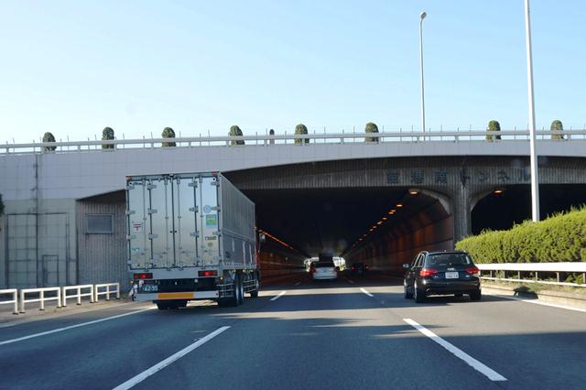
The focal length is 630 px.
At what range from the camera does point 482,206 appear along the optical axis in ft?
150

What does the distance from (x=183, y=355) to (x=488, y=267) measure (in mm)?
19085

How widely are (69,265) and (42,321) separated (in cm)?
1819

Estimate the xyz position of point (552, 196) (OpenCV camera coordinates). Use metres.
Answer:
(17.89, 0.09, 43.28)

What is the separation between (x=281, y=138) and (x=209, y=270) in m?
17.2

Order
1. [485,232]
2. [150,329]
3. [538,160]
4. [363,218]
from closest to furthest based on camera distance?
[150,329]
[485,232]
[538,160]
[363,218]

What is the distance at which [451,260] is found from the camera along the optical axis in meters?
18.8

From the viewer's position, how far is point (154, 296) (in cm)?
1798

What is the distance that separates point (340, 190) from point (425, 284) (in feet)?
66.0

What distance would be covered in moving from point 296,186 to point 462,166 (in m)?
9.86

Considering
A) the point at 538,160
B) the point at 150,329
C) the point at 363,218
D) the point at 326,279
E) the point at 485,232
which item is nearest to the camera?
the point at 150,329

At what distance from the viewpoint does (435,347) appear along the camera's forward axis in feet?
30.6

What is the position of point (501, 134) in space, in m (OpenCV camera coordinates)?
(10.95, -3.20, 33.00)

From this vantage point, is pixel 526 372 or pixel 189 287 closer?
pixel 526 372

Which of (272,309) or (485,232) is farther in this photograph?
(485,232)

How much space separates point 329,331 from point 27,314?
11.7m

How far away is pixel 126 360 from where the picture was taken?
29.7 feet

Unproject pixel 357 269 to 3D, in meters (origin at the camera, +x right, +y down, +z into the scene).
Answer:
(6.38, 7.38, 62.06)

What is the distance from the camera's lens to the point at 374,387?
666 centimetres

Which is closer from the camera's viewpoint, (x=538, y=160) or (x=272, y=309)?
(x=272, y=309)

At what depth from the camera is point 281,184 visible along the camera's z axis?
3616 cm

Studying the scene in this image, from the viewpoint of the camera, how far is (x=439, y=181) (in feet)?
120
